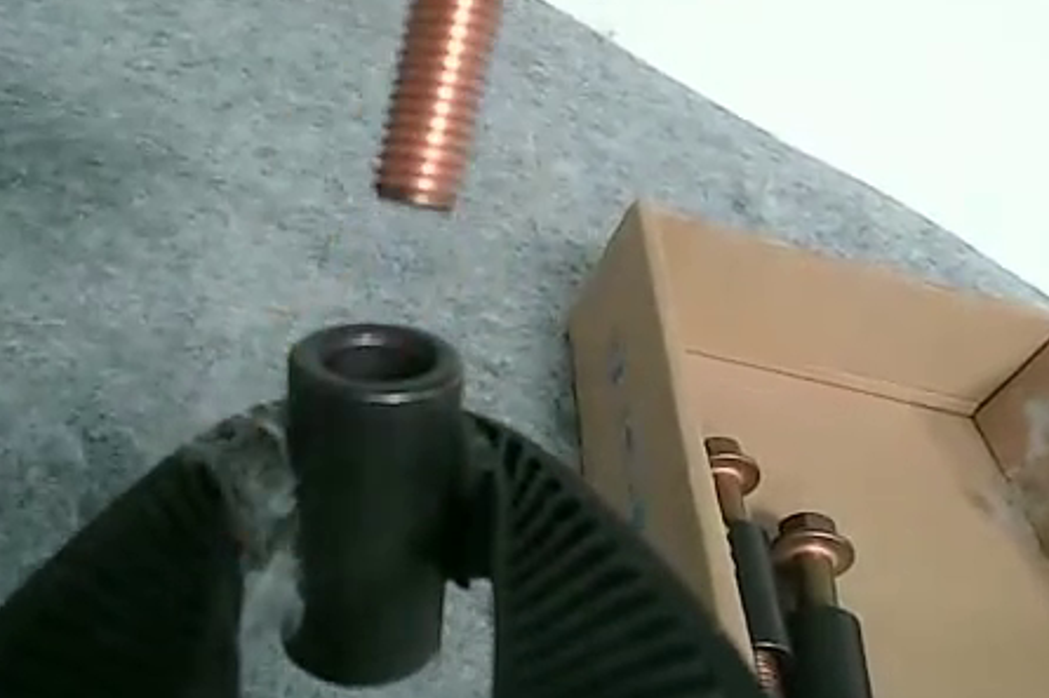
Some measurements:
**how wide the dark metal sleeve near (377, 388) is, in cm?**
1.7

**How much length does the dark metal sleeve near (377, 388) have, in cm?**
3.9

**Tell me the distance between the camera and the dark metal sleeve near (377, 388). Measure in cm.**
10.6

